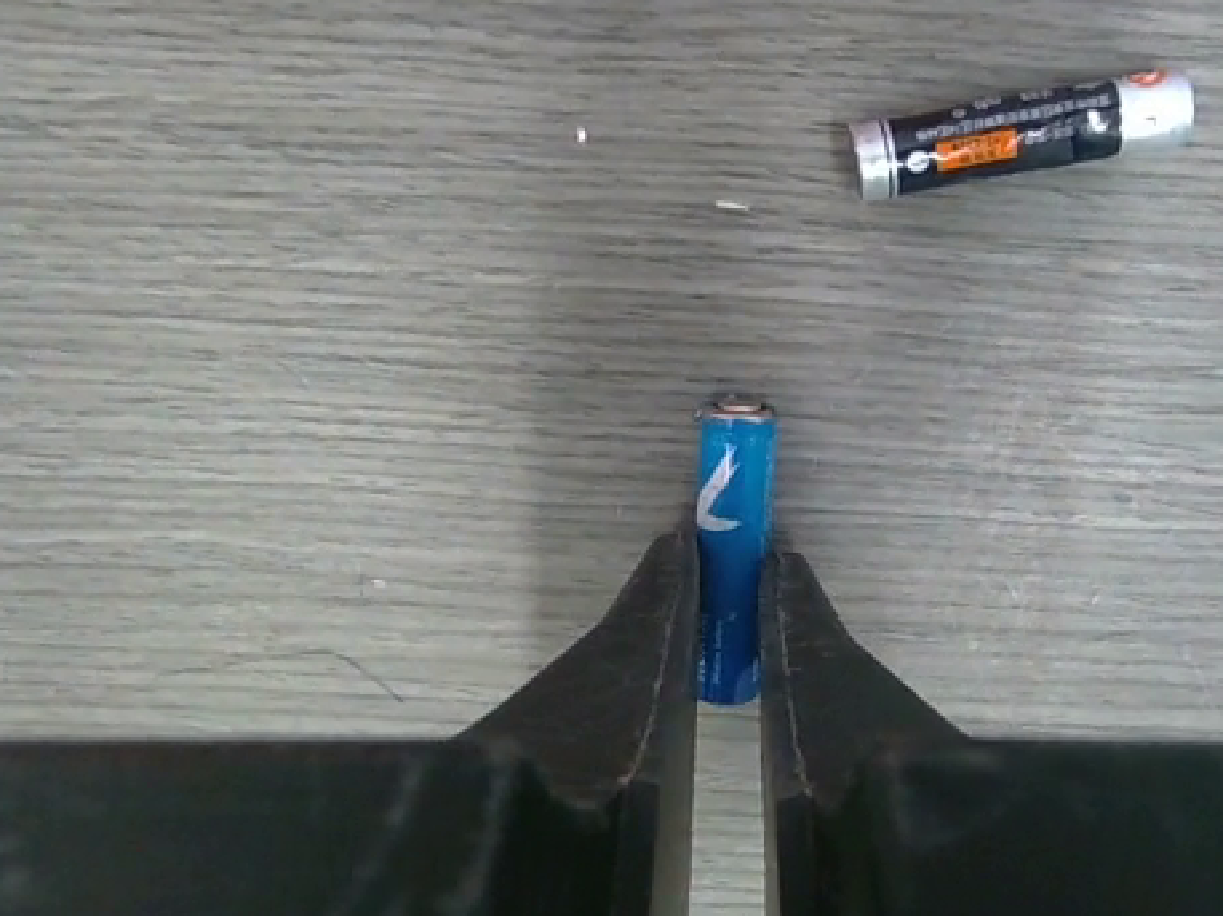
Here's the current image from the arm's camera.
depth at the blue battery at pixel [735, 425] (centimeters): 14
